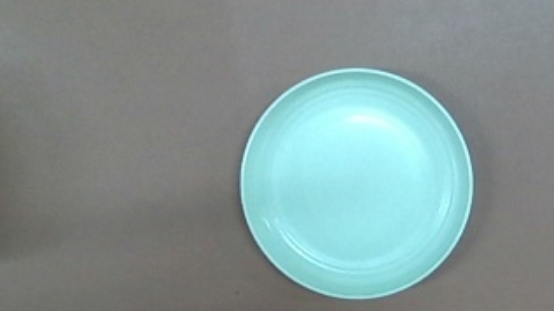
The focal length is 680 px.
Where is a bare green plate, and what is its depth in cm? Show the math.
Location: (355, 184)
Edge pixels: (240, 184), (472, 184)
Size in the image = 472 - 240 = 232 px
Physical size ≈ 19.9 cm
Depth = focal length * physical size / size in the image = 680 * 19.9 / 232 = 58.3 cm
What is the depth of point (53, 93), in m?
0.572
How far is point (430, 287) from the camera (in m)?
0.617
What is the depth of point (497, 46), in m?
0.567
